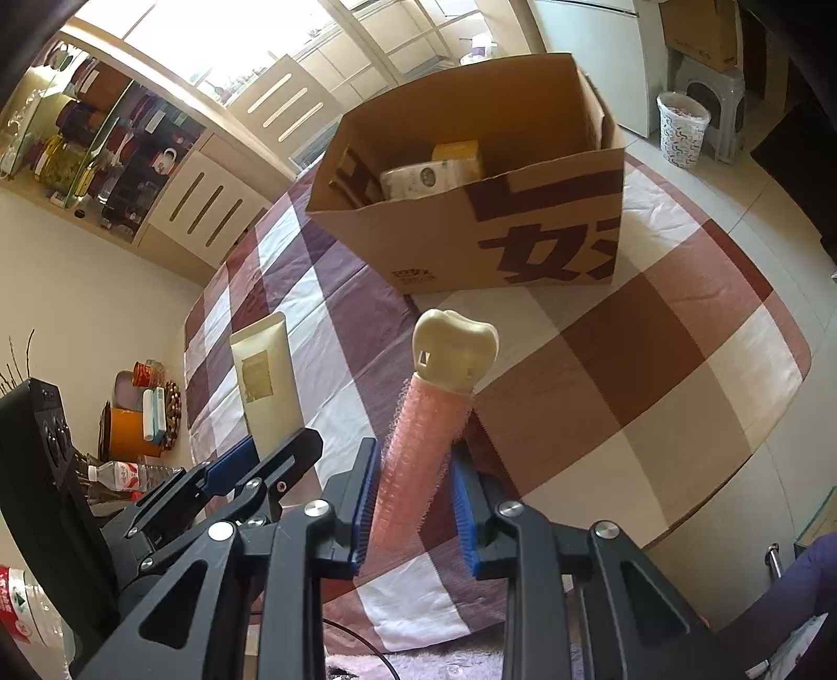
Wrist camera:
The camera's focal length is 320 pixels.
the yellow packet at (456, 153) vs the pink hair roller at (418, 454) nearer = pink hair roller
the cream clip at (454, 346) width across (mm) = 28
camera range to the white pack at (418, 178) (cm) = 25.3
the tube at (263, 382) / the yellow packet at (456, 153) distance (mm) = 269
